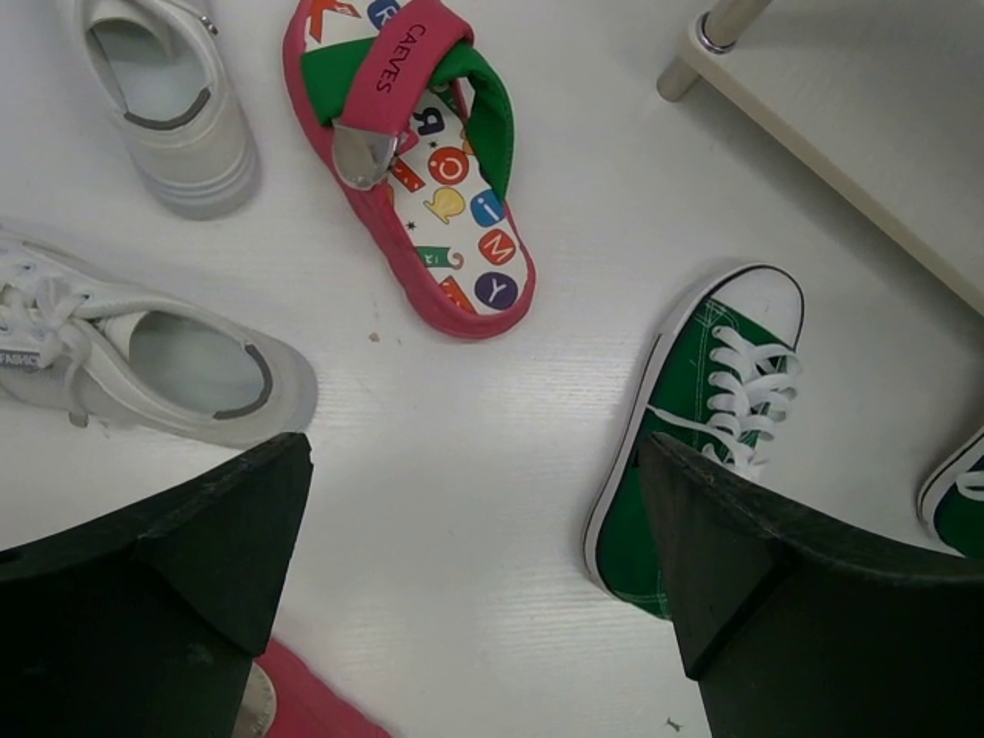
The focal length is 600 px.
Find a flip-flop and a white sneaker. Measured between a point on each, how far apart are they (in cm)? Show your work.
Flip-flop: at (422, 165), depth ≈ 37.9 cm
White sneaker: at (148, 53), depth ≈ 35.9 cm
Offset across the image ≈ 17.4 cm
Depth offset = 37.9 - 35.9 = 2.0 cm
Straight-line distance = √(offset across the image² + depth offset²) = √(17.4² + 2.0²) = 17.5 cm
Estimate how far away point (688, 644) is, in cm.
11.6
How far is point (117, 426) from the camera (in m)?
0.357
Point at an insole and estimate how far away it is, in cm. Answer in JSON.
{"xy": [186, 360], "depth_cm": 35.9}
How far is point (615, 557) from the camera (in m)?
0.379
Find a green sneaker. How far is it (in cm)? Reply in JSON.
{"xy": [723, 368], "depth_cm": 39.2}
